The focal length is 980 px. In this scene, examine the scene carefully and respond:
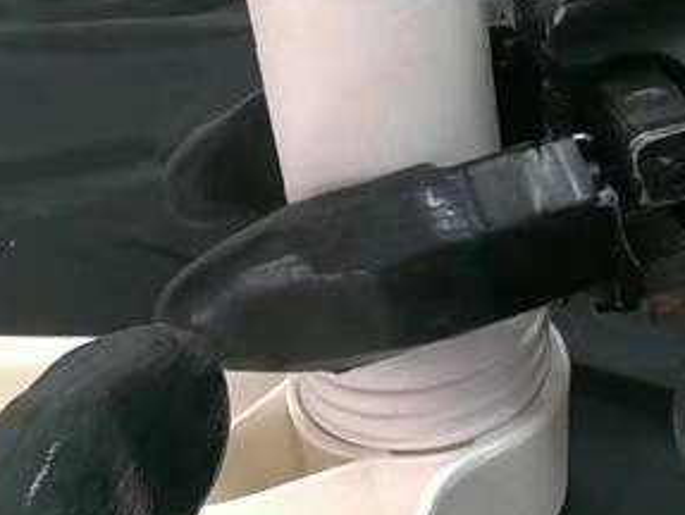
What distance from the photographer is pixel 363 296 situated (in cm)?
13.6

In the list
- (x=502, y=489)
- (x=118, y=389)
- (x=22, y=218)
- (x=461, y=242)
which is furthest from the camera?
(x=22, y=218)

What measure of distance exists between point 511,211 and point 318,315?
0.031 meters

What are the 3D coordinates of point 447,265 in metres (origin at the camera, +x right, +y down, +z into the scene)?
(0.014, 0.001, 0.133)

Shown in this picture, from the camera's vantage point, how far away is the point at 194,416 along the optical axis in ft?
0.302

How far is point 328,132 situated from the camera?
15.2cm

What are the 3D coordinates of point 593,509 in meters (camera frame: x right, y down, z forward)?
(0.057, 0.057, 0.215)

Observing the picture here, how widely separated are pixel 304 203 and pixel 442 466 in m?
0.061

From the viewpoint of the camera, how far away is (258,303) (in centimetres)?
14.3

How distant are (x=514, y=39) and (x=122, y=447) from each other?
110 millimetres

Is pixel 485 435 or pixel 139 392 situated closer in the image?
pixel 139 392

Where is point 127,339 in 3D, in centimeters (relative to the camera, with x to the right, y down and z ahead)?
(-2.1, 0.8, 9.4)

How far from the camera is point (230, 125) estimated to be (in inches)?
7.79

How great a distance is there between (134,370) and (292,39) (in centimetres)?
7.7

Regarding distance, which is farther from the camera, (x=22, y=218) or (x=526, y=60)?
(x=22, y=218)

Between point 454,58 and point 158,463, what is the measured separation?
88 millimetres

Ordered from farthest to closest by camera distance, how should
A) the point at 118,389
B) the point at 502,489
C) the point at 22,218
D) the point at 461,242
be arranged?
the point at 22,218, the point at 502,489, the point at 461,242, the point at 118,389

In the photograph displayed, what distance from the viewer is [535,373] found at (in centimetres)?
18.4

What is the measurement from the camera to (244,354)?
5.88 inches

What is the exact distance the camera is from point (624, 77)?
0.143 meters

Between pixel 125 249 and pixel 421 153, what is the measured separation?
0.205m

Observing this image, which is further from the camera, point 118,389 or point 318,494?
point 318,494

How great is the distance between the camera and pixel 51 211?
373 mm
